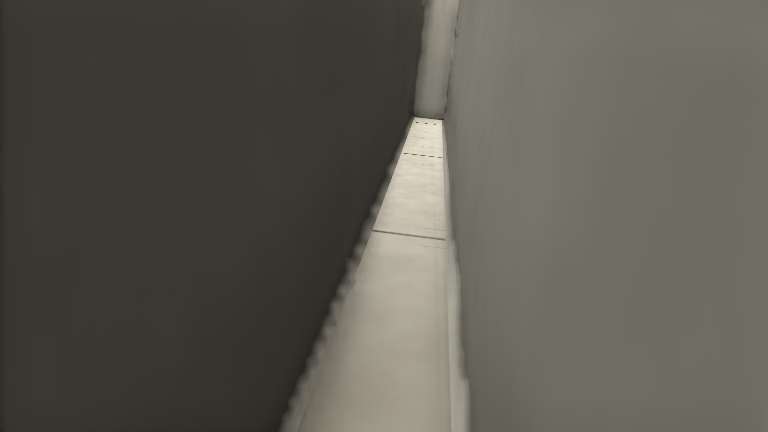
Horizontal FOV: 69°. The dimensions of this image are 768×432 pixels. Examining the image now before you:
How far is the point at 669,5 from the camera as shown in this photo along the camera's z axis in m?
0.12

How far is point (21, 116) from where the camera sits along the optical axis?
97 millimetres

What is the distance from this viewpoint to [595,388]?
0.14 meters

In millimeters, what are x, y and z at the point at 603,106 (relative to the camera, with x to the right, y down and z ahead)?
(64, -32, 162)

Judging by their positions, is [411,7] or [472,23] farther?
[411,7]

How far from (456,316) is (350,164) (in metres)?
0.18

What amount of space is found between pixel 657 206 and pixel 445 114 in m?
1.94

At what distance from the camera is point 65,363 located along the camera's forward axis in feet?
0.39

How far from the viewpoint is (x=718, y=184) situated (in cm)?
9.4

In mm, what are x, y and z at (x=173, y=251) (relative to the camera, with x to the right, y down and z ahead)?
(-62, 11, 165)

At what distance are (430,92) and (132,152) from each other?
1941 mm

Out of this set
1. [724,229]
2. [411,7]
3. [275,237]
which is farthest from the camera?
[411,7]

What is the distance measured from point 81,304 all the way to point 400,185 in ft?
2.97

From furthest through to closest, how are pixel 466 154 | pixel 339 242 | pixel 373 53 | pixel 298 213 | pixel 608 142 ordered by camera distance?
pixel 466 154
pixel 373 53
pixel 339 242
pixel 298 213
pixel 608 142

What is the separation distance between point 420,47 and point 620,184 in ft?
6.31

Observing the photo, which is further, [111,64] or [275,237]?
[275,237]

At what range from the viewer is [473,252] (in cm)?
47.1

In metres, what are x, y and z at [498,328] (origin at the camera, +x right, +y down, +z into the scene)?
(0.061, 0.060, 0.297)

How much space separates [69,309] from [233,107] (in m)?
0.10

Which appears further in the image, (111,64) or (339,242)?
(339,242)

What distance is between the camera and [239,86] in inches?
8.02

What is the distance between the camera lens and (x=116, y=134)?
12.7cm

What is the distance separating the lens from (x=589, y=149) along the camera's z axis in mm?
171
